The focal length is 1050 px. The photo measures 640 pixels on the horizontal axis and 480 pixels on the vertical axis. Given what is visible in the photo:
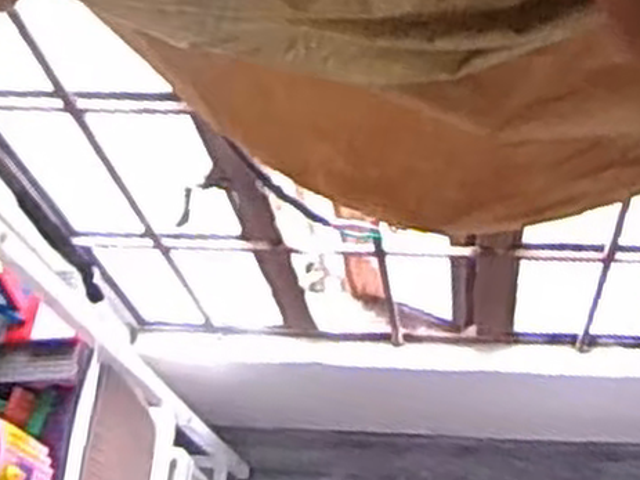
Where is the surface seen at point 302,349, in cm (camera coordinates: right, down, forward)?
(-2.7, 17.0, 163.9)

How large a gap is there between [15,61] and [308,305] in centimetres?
65.8

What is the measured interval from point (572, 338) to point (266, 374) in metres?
0.653

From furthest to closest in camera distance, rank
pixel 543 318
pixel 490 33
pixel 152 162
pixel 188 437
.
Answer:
1. pixel 188 437
2. pixel 543 318
3. pixel 152 162
4. pixel 490 33

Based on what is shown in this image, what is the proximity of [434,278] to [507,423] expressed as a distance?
458mm

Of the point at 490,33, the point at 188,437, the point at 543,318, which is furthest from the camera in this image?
the point at 188,437

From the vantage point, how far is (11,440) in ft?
3.583

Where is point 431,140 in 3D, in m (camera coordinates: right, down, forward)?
(0.064, -0.057, 0.592)

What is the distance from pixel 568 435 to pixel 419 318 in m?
0.452

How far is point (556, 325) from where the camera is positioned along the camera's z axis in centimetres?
147.5

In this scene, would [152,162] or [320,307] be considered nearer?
[152,162]

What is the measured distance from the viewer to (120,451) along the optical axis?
1.380 meters

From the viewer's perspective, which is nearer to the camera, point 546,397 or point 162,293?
point 162,293

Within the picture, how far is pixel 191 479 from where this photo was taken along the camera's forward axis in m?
1.621

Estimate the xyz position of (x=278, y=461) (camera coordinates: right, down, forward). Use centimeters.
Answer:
(-7.4, 40.2, 192.0)

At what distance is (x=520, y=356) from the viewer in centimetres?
151.5

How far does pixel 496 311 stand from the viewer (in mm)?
1487

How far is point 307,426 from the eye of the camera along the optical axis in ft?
6.309

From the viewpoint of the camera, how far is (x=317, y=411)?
6.302 ft

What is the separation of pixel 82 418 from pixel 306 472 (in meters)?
0.773

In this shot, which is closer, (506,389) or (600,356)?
(600,356)

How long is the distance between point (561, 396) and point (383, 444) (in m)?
0.336

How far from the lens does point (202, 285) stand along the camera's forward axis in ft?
4.911
